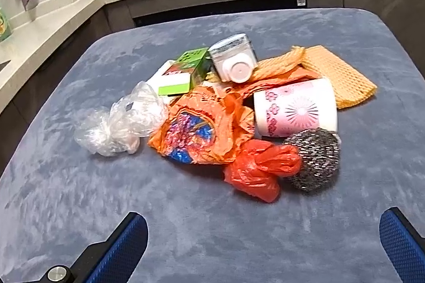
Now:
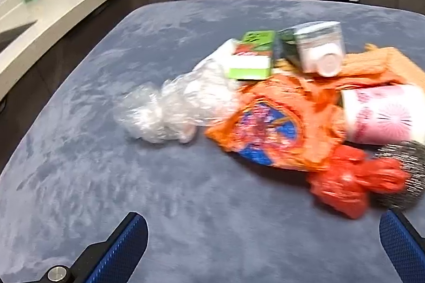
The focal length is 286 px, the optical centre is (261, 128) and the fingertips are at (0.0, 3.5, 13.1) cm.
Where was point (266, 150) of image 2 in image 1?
[188, 150]
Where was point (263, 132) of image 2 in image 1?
[186, 136]
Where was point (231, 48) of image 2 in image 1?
[165, 69]
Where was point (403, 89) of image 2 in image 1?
[313, 84]
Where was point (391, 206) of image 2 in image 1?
[302, 188]
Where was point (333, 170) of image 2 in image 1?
[239, 160]
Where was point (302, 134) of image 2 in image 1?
[215, 134]
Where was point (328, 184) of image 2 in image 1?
[236, 173]
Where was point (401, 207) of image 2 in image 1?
[310, 188]
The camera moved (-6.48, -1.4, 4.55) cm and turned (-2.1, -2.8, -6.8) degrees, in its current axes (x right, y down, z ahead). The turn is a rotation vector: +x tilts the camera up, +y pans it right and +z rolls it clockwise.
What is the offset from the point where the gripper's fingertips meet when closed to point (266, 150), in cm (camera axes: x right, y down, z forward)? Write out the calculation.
Match in image 1: (188, 150)
Lens distortion: small
Without the rotation = (188, 150) rotated by (2.1, 2.8, 6.8) degrees = (201, 131)
Shift in x = 201 - 266 = -65 px
Pixels from centre = 201 - 261 = -60 px
Depth = (focal length * move right - pixels from centre * move ahead) / shift = (286 * (-6.48) - (-60) * 4.55) / (-65) = (-1853.28 - (-273)) / (-65) = -1580.28 / (-65) = 24.3 cm
Right of the camera = (x - centre x) * depth / focal length = (266 - 261) * 24.3 / 286 = 0.4 cm
Down from the camera = (y - centre y) * depth / focal length = (150 - 128) * 24.3 / 286 = 1.9 cm
From the fingertips = (right, down, depth) - fingertips = (0.4, 1.9, 24.3) - (0.0, 3.5, 13.1) = (0.4, -1.6, 11.2) cm
Between the fingers? no
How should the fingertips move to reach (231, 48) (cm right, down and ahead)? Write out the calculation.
Match in image 1: (165, 69)
Lens distortion: too large to triangulate
Estimated depth ≈ 34.5 cm
Right of the camera ≈ -3.7 cm
Down from the camera ≈ -9.9 cm
From the fingertips = (right, down, depth) - fingertips = (-3.7, -9.9, 34.5) - (0.0, 3.5, 13.1) = (-3.7, -13.4, 21.4) cm
Between the fingers? no
